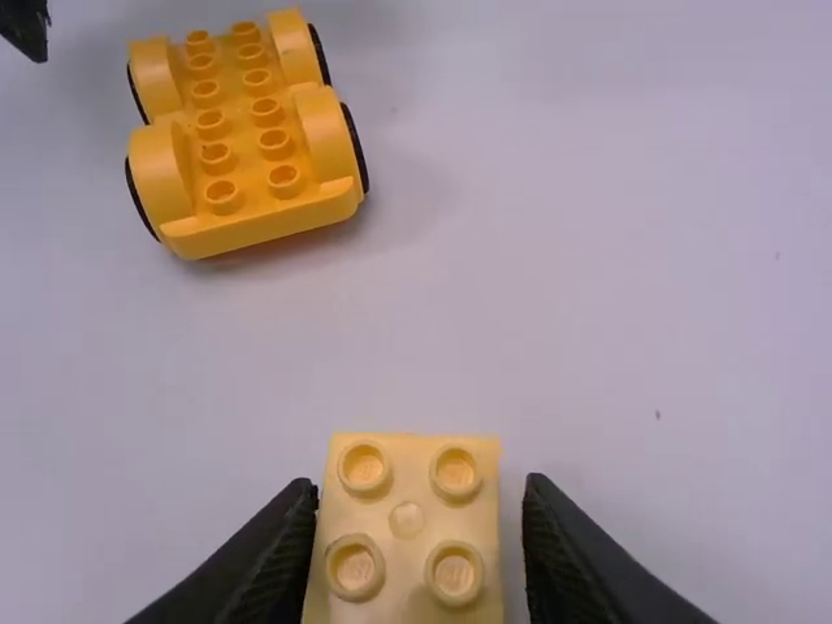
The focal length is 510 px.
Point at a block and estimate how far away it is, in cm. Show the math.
Location: (406, 551)
Opposite edges: (317, 529), (498, 529)
Apparent size = 498 - 317 = 181 px
Physical size ≈ 3.1 cm
Depth = focal length × physical size / apparent size = 510 × 3.1 / 181 = 8.7 cm
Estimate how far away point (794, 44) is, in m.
0.198
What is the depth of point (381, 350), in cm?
13.0
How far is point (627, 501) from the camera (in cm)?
10.7
